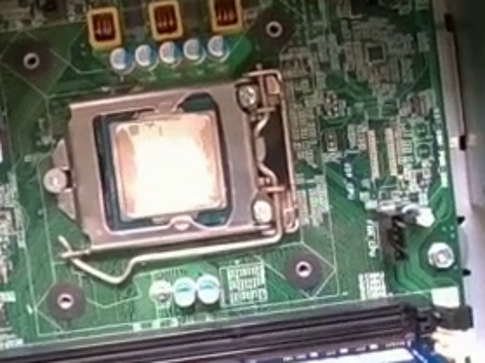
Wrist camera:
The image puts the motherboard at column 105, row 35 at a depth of 21 centimeters.
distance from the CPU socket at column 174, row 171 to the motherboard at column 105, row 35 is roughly 5 centimeters
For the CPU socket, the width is 5 centimeters.
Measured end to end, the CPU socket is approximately 7 centimeters.
